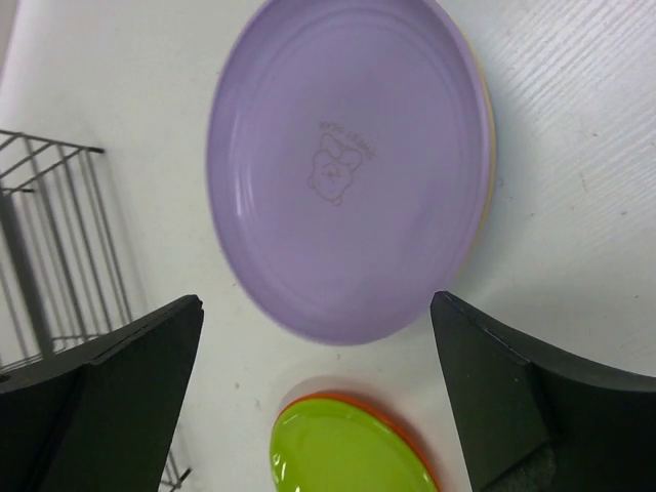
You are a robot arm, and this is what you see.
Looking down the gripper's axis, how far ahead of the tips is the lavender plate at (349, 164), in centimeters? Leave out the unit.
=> 12.4
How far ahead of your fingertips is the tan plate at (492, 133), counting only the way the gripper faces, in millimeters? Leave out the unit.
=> 87
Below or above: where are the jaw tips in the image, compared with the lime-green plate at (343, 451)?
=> Above
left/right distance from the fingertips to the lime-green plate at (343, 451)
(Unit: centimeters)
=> right: 1.6
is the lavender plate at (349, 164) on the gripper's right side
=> Yes
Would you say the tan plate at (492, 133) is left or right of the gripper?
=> right
